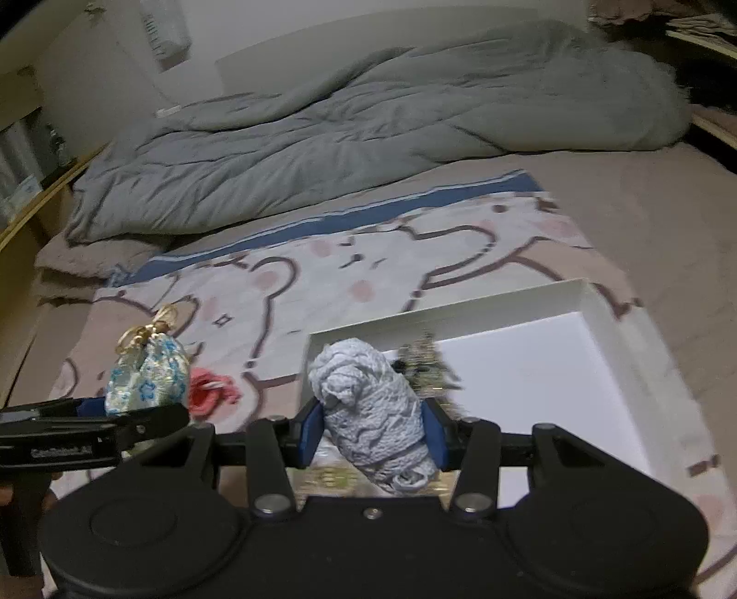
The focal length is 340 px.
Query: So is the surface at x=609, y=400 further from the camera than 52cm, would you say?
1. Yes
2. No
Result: 2
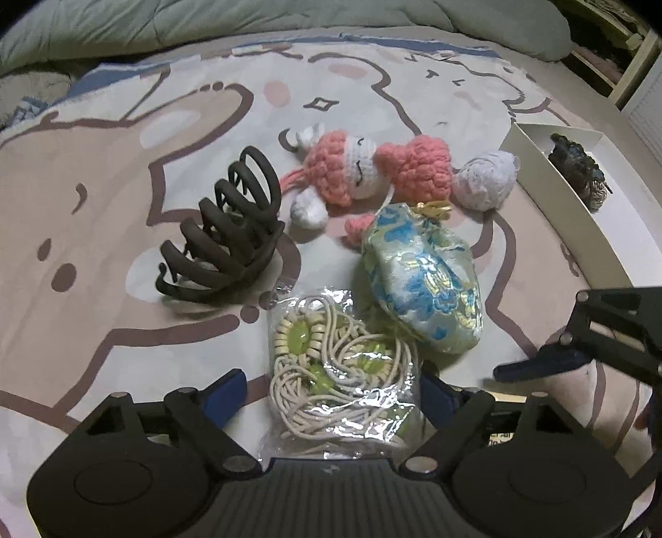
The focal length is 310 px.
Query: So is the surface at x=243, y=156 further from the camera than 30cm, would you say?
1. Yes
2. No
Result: 2
